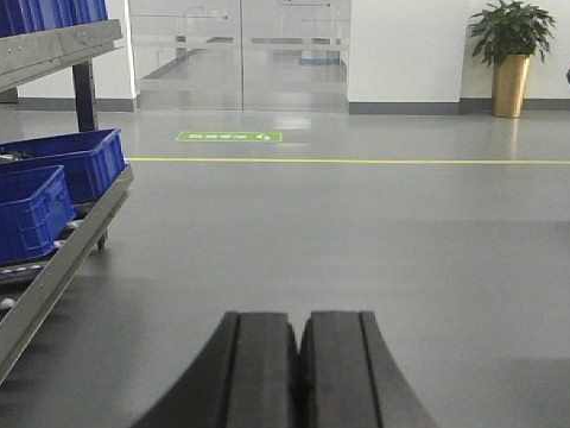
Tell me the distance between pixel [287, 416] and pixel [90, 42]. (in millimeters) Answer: 1840 mm
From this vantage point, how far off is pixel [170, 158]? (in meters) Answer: 3.632 m
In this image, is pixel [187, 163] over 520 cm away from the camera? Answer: no
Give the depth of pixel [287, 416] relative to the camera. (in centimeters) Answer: 8.9 cm
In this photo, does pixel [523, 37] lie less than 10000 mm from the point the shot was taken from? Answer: yes
